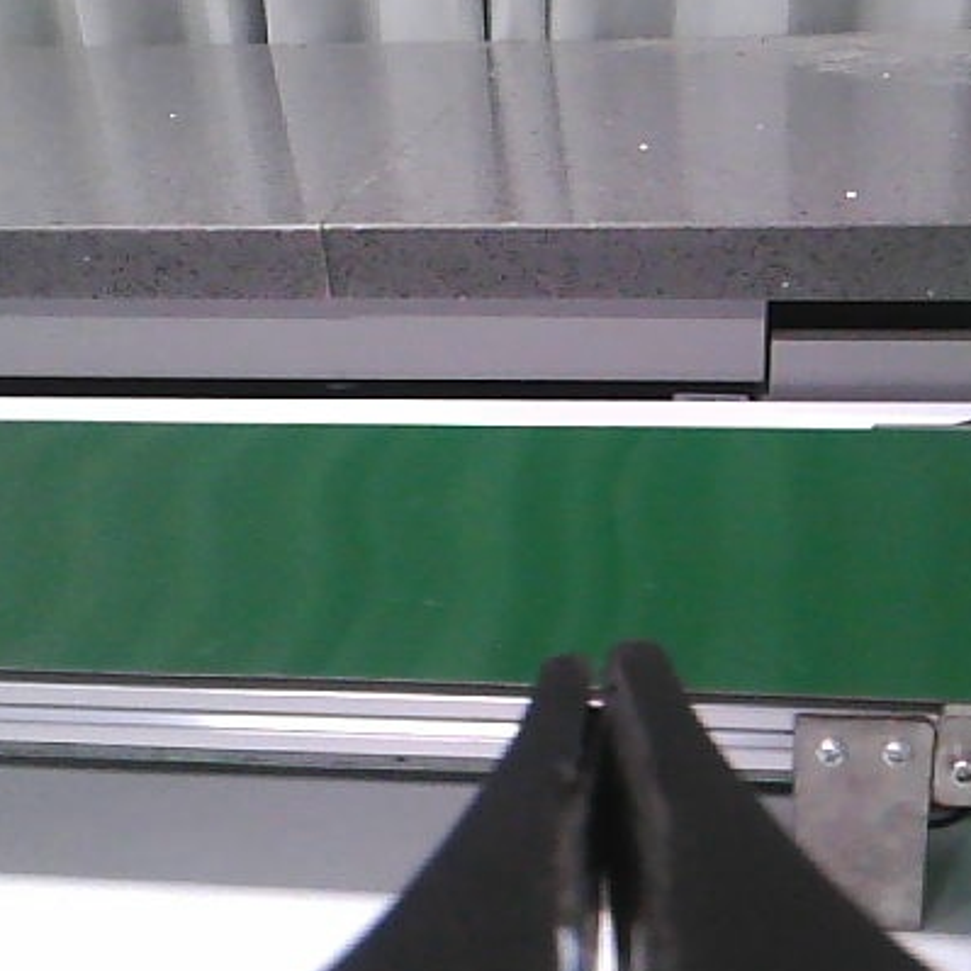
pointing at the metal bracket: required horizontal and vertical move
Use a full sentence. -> The sideways and vertical offset from the gripper's axis to the metal bracket is 6.3 centimeters to the right and 11.0 centimeters down.
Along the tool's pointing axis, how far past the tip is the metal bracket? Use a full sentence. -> Projected onto the approach axis, the distance from the fingertips to the metal bracket comes to 14.3 centimeters.
